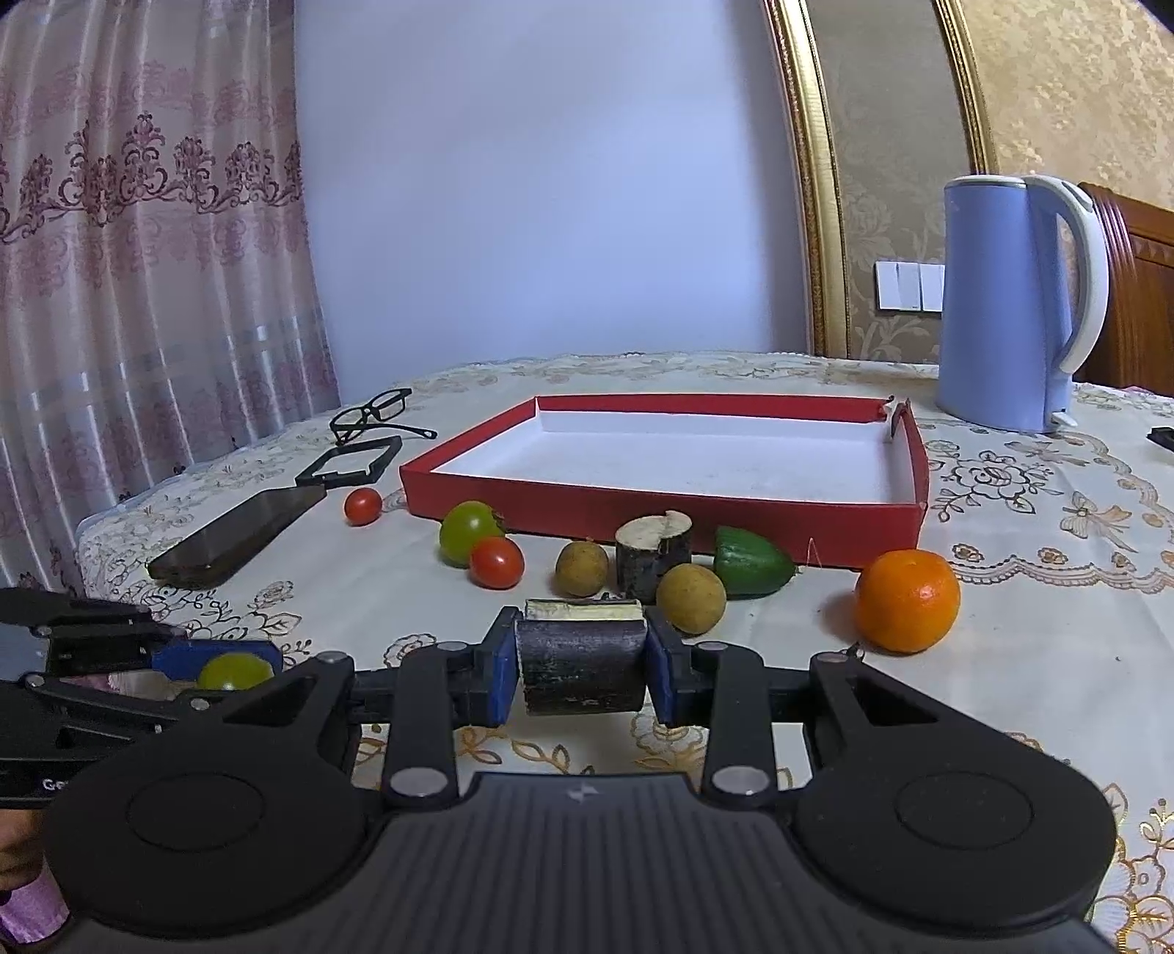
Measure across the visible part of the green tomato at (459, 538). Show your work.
True size ≈ 3.9 cm
Opposite edges: (439, 557), (491, 509)
Size in pixels = √((491 − 439)² + (557 − 509)²) = 71 px
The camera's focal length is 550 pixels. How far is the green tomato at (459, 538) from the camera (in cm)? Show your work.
Distance = focal length × true size ÷ size in pixels = 550 × 3.9 ÷ 71 = 30.2 cm
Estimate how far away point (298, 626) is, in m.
0.250
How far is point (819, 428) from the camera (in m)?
0.393
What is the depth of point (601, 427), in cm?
47.8
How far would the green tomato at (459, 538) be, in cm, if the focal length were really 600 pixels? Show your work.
Distance = focal length × true size ÷ size in pixels = 600 × 3.9 ÷ 71 = 33.0 cm
